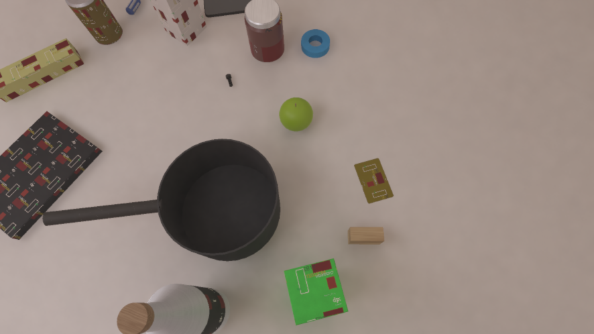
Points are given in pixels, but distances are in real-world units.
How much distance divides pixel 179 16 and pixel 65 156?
0.372 meters

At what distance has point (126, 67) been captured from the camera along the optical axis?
0.816 metres

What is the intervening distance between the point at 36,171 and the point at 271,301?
1.746 ft

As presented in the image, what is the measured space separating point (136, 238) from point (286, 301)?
0.306 meters

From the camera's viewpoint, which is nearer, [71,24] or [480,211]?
[480,211]

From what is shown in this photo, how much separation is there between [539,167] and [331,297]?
0.542m

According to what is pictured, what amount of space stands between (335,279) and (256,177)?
311 mm

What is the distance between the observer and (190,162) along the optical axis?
64.9 cm

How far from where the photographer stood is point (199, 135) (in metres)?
0.751

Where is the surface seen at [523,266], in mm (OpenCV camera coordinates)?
(413, 182, 647)

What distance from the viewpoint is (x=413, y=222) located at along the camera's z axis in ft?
2.227

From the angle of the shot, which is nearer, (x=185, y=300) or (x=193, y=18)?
(x=185, y=300)

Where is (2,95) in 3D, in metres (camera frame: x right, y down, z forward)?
(-0.638, -0.156, 0.768)

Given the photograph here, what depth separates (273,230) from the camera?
64.9 cm

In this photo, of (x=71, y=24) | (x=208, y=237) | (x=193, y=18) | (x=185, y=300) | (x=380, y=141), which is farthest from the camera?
(x=71, y=24)

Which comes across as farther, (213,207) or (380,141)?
(380,141)

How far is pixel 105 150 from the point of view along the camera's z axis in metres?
0.742

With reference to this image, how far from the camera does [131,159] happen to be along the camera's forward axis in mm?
734

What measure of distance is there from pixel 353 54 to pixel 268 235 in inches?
18.26

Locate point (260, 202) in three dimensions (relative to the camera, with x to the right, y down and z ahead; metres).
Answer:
(-0.071, 0.069, 0.693)

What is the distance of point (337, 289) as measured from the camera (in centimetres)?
45.7

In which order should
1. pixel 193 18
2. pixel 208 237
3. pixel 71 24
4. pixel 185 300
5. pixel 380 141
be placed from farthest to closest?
pixel 71 24
pixel 193 18
pixel 380 141
pixel 208 237
pixel 185 300

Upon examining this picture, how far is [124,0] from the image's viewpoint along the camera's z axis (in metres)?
0.888
